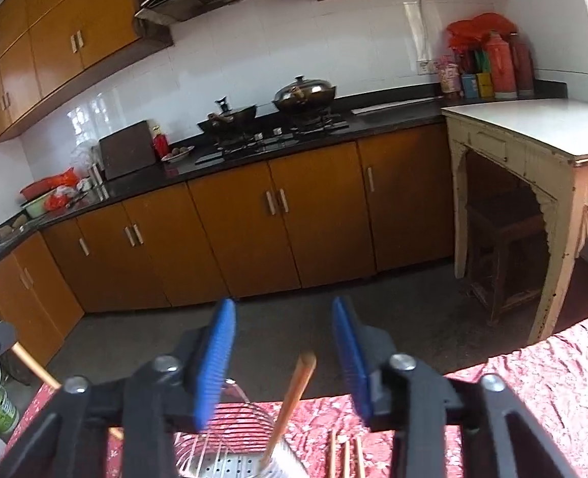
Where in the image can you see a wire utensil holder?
[235,461]

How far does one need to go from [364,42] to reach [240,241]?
129.3cm

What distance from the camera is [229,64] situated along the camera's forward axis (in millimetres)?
1570

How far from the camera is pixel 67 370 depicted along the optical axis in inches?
51.70

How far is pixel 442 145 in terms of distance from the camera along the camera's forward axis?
1.189m

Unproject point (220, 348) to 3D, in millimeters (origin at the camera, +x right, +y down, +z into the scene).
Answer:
(-23, 35, 94)

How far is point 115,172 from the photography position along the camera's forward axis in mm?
1801

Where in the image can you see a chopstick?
[288,405]

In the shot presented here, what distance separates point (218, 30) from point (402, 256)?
160.0cm

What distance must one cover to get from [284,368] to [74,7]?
2162 millimetres

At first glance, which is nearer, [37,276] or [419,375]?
[419,375]

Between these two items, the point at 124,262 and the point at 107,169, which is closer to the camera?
the point at 124,262

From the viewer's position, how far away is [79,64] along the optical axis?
3.994 ft

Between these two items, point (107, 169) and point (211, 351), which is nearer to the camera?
point (211, 351)

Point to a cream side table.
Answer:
[565, 141]

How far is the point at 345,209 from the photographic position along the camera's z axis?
1355 millimetres

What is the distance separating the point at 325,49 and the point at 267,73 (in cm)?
35.7

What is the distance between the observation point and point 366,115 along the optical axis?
1439 millimetres

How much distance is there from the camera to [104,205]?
1390 millimetres

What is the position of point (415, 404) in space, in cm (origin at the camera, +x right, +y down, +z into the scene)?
(2.9, 4.0, 6.3)
